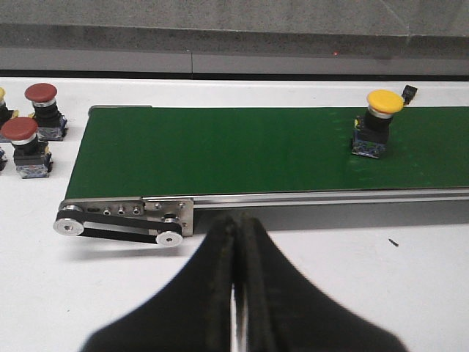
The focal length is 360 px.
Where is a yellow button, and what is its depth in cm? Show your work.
Position in the image: (383, 100)
Opposite edges: (367, 97), (402, 105)
Size in pixels = √((402 - 367)² + (105 - 97)²) = 36 px
True size ≈ 3.9 cm
Distance from the camera = focal length · true size / size in pixels = 360 · 3.9 / 36 = 39.0 cm
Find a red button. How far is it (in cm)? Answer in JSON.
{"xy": [41, 92], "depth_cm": 47.1}
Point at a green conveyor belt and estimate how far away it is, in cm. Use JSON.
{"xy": [139, 150], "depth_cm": 41.9}
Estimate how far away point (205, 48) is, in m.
0.613
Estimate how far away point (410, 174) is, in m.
0.424
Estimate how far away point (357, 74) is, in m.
0.690
